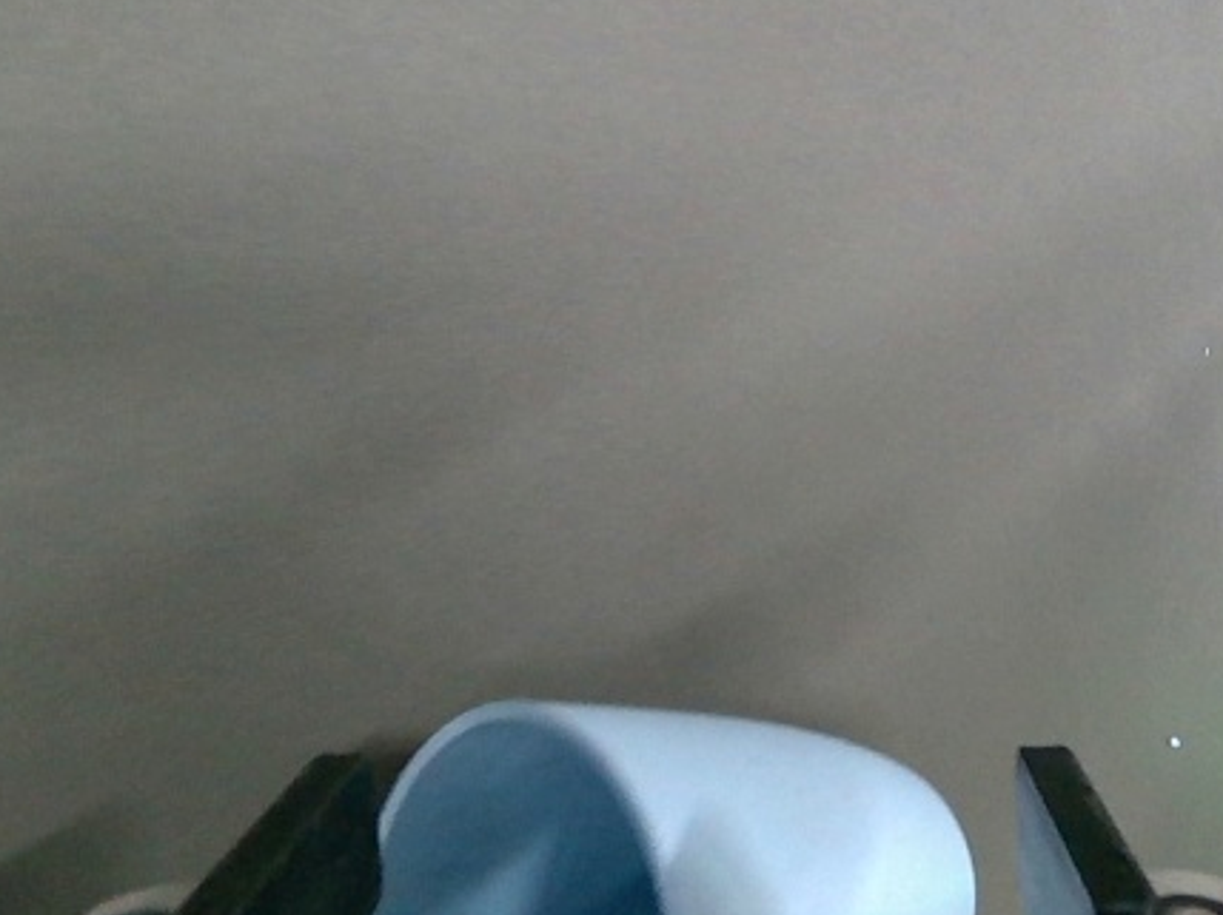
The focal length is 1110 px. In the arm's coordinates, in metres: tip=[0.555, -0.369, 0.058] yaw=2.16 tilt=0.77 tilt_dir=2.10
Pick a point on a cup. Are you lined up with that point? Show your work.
Cup: at (708, 896)
Spot straight below the gripper: (693, 819)
Error right in the picture: about -0.002 m
Error up in the picture: about -0.008 m
Picture right, in the arm's axes = (cos(yaw), sin(yaw)) = (cos(2.16), sin(2.16)) = (-0.556, 0.831)
Picture up, in the arm's axes = (-sin(yaw), cos(yaw)) = (-0.831, -0.556)
Move = error right * picture right + error up * picture up = -0.002 * (-0.556, 0.831) + (-0.008) * (-0.831, -0.556) = (0.008, 0.003) m
Goal = tip + move = (0.555, -0.369) + (0.008, 0.003) = (0.563, -0.366) m
Length of the move = sqrt(0.008^2 + 0.003^2) = 0.009 m
Lined up (within 0.02 m)? 0.009 < 0.02, so yes
